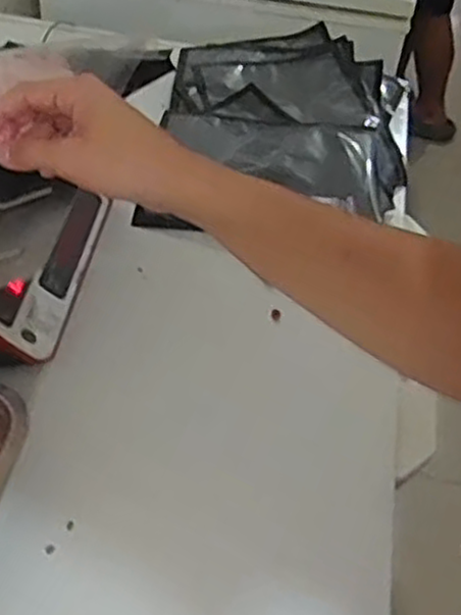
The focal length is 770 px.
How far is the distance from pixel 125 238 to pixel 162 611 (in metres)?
0.324

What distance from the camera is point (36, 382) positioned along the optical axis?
64.3 cm

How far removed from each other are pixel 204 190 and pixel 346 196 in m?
0.353

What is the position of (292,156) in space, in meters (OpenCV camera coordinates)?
(0.068, -0.171, 0.854)

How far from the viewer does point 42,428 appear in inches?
24.66

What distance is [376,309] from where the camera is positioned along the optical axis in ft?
1.591

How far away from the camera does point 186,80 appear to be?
3.109ft

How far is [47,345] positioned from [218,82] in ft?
1.554

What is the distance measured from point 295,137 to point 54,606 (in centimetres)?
54.9

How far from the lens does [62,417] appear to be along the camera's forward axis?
0.646 m

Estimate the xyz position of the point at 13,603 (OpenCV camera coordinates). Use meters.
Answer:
(-0.146, 0.192, 0.548)

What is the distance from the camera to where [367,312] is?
0.491 m

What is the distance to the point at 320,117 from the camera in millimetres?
899

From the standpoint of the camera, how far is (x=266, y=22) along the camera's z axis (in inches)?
49.72

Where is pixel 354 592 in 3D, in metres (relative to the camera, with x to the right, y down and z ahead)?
(0.087, 0.198, 0.605)

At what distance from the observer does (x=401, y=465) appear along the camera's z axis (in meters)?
0.654
